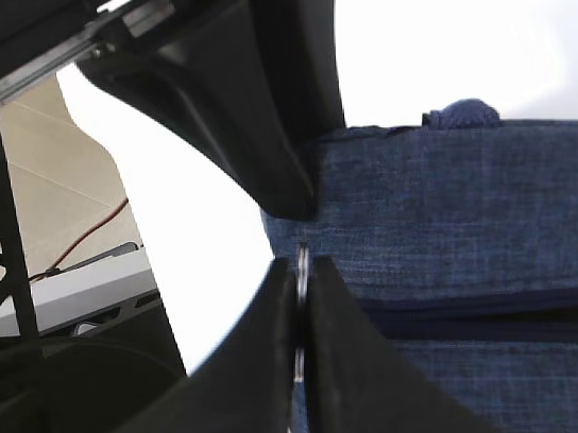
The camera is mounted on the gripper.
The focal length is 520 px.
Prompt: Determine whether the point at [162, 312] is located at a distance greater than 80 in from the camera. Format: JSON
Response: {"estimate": false}

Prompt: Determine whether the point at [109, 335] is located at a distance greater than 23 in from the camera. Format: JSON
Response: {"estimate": true}

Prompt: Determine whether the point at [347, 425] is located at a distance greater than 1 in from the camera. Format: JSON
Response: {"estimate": true}

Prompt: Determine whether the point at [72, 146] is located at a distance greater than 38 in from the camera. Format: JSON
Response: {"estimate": true}

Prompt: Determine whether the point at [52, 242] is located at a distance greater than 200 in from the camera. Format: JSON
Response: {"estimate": false}

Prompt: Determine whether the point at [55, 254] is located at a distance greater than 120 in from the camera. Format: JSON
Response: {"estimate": false}

